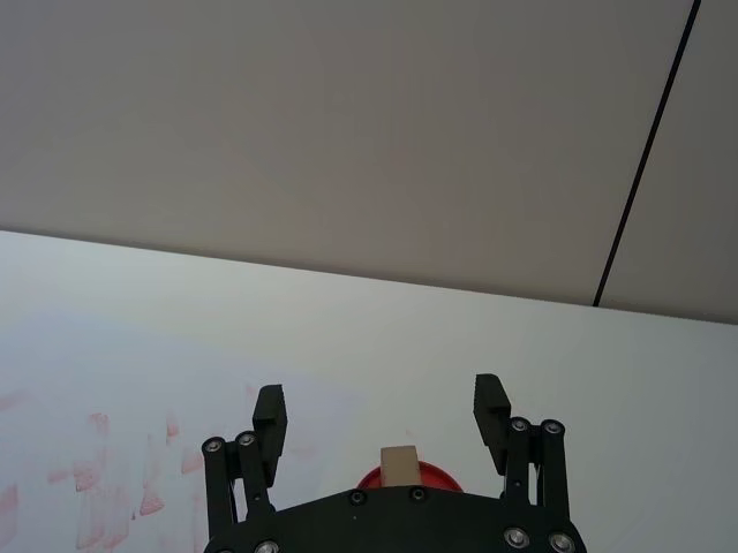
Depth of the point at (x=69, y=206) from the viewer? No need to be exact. Approximately 20 in.
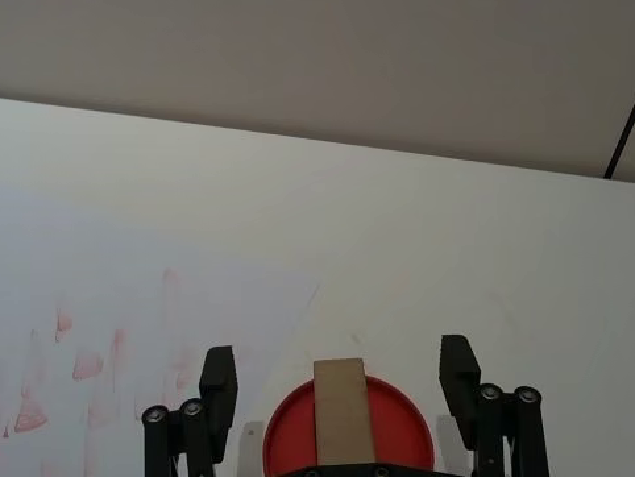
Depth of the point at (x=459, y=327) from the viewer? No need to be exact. Approximately 10 in.
